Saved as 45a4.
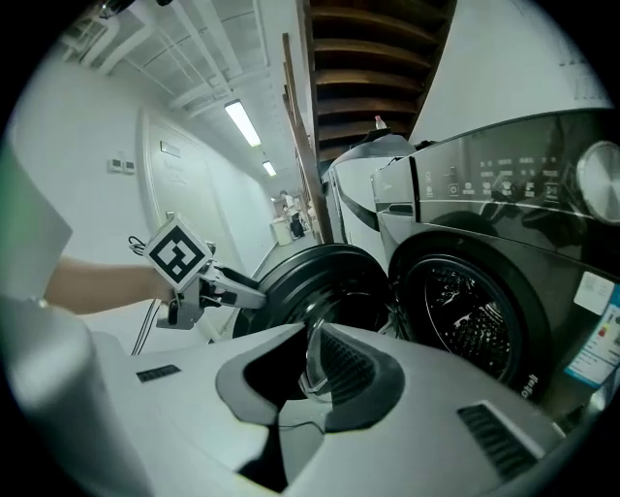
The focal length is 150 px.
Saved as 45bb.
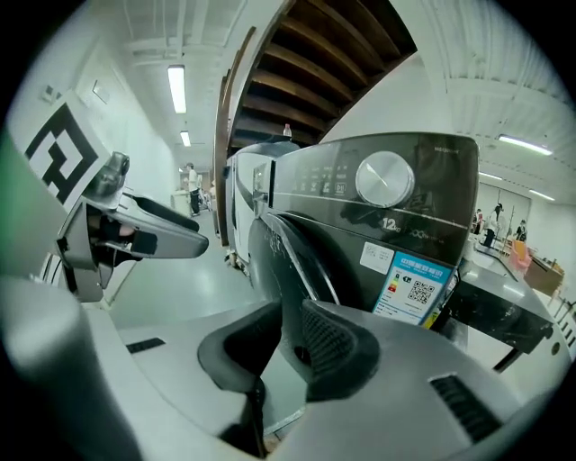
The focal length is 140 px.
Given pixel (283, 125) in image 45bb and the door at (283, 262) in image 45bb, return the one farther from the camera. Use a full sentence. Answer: Of the pair pixel (283, 125) in image 45bb and the door at (283, 262) in image 45bb, the one farther out is pixel (283, 125) in image 45bb.
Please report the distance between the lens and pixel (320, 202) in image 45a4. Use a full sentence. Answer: The z-distance from the camera to pixel (320, 202) in image 45a4 is 1.77 metres.
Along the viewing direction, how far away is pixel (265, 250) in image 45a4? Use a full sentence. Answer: Measured from the camera, pixel (265, 250) in image 45a4 is 3.59 metres away.
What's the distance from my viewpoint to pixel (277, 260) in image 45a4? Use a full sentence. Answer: From where the picture was taken, pixel (277, 260) in image 45a4 is about 3.39 metres away.
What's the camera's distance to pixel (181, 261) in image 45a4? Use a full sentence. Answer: The depth of pixel (181, 261) in image 45a4 is 0.14 metres.
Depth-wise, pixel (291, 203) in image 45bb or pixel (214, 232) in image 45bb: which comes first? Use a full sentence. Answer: In the depth comparison of pixel (291, 203) in image 45bb and pixel (214, 232) in image 45bb, the closer one is pixel (291, 203) in image 45bb.
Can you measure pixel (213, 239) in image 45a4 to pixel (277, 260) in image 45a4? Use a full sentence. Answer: The vector from pixel (213, 239) in image 45a4 to pixel (277, 260) in image 45a4 has a length of 1.88 metres.
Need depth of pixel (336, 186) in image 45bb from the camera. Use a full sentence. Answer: Pixel (336, 186) in image 45bb appears at a camera distance of 0.21 metres.
